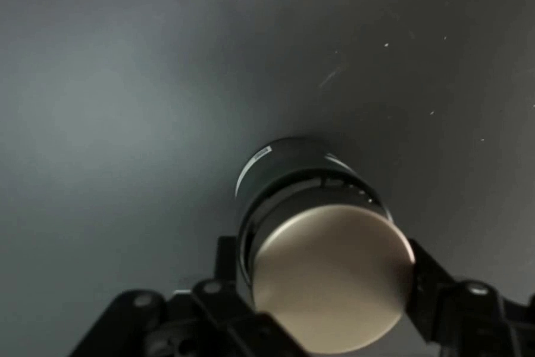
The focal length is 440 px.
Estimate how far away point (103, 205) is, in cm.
25.5
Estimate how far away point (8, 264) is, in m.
0.267
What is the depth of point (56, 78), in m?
0.233
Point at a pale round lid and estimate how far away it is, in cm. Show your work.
Position in the image: (332, 272)
Edges: (278, 227), (394, 324)
Span in pixels = sqrt((394 - 278)^2 + (324 - 227)^2) = 151 px
Physical span: about 5.3 cm
Depth = focal length * physical span / span in pixels = 440 * 5.3 / 151 = 15.4 cm
